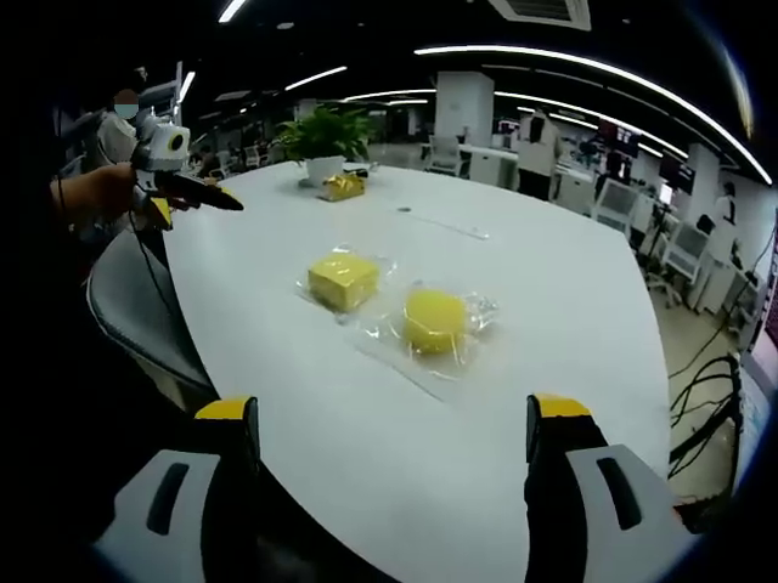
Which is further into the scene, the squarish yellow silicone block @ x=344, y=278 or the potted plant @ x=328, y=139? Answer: The potted plant
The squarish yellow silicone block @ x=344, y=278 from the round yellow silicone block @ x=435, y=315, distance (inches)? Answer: 5.3 in
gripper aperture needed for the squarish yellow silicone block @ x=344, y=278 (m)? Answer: 0.100 m
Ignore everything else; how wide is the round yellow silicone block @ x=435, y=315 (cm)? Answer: 6.9 cm
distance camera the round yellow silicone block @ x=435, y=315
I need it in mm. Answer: 295 mm
